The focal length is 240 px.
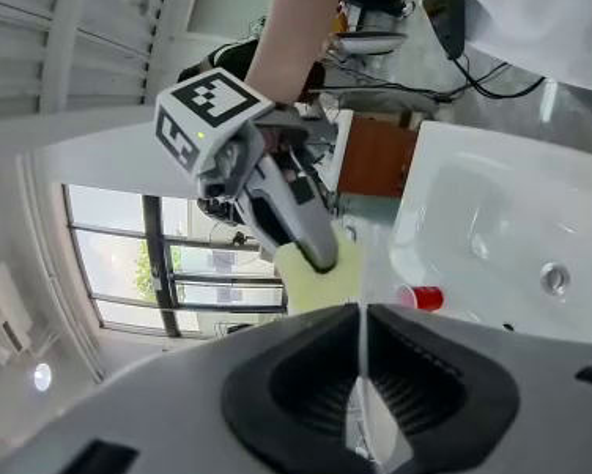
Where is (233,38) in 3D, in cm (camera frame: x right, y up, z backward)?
(-104.7, 270.0, -271.5)

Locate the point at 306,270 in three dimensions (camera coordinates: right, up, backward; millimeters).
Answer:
(7, -26, -189)

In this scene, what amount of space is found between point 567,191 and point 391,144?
0.972 metres

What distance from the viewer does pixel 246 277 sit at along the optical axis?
501.7cm

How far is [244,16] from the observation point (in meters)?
2.558

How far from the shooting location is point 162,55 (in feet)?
8.950

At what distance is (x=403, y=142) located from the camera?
1.102 meters

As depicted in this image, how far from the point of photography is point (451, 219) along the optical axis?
442 mm

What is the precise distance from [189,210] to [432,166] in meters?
4.372

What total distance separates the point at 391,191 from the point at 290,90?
1118 mm

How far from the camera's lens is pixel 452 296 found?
38.8cm

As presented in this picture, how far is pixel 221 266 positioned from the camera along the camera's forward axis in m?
4.834

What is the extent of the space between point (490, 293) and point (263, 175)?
0.444 metres

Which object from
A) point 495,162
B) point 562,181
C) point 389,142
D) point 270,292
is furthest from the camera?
point 270,292

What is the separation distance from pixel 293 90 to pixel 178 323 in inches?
240.32

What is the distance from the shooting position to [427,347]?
0.066m

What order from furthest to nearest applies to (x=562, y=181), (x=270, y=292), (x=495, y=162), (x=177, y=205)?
(x=270, y=292)
(x=177, y=205)
(x=495, y=162)
(x=562, y=181)

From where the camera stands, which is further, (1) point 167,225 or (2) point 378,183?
(1) point 167,225

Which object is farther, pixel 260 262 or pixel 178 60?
pixel 260 262

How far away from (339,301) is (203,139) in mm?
157

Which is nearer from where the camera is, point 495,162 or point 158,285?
point 495,162

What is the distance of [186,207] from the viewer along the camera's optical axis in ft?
13.765

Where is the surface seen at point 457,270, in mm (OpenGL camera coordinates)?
(326, -82, -422)
